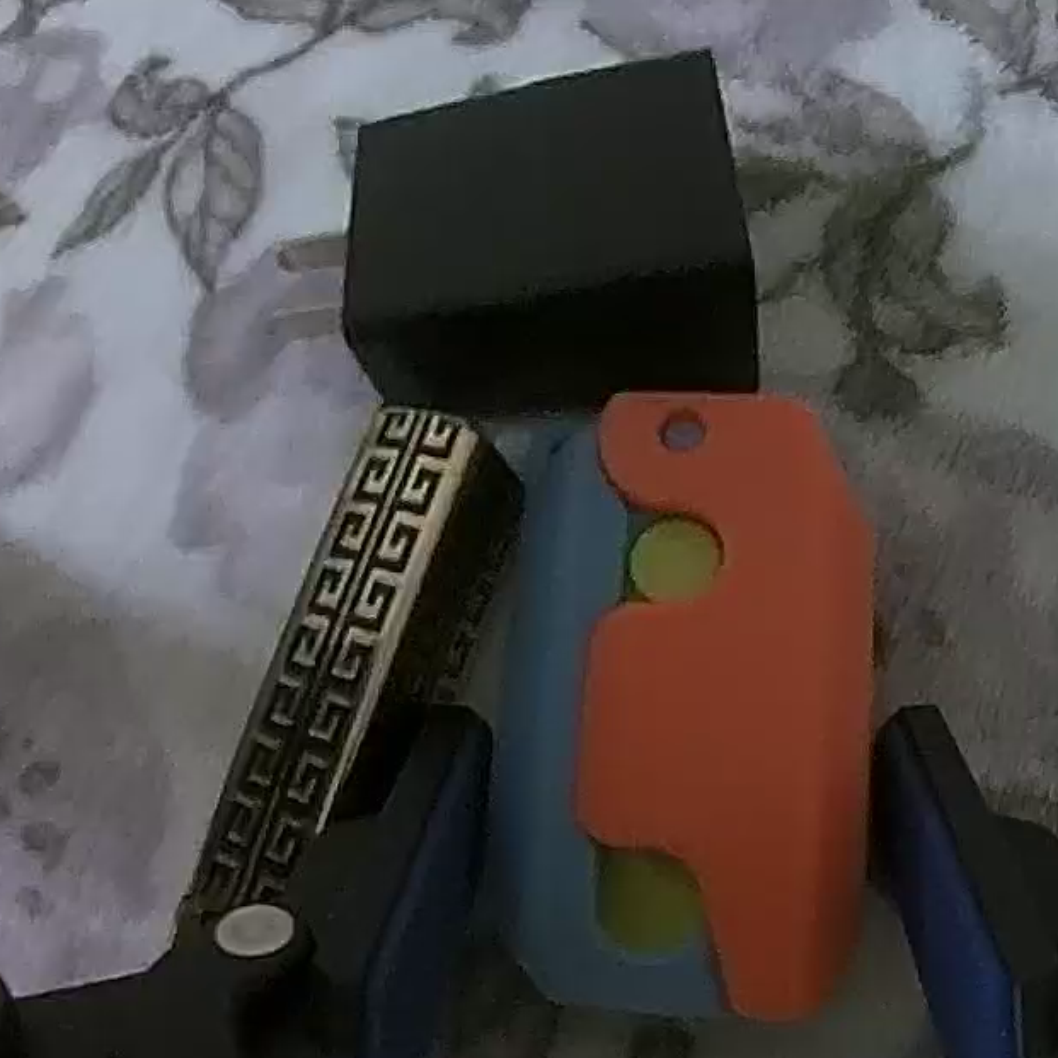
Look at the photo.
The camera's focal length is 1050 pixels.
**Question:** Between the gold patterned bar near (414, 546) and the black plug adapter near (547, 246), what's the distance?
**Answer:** ~39 millimeters

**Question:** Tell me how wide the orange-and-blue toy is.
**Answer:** ~39 millimeters

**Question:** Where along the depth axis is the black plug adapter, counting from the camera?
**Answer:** ~123 millimeters

